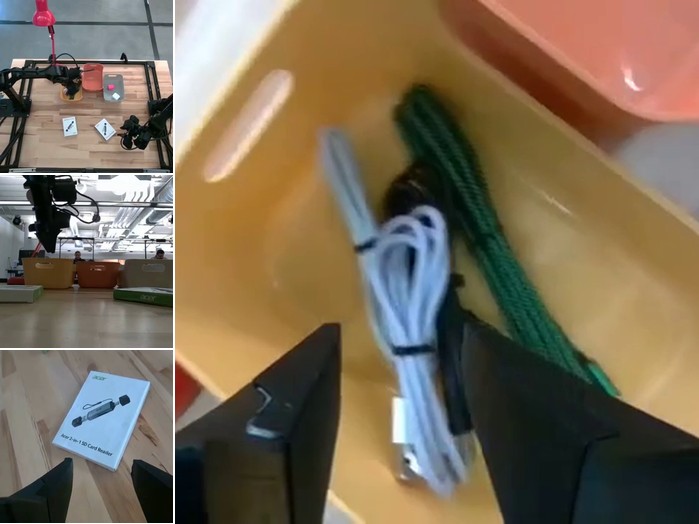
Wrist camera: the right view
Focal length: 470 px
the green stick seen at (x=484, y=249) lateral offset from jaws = 3.7 centimeters to the right
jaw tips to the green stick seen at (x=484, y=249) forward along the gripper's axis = 8.8 centimeters
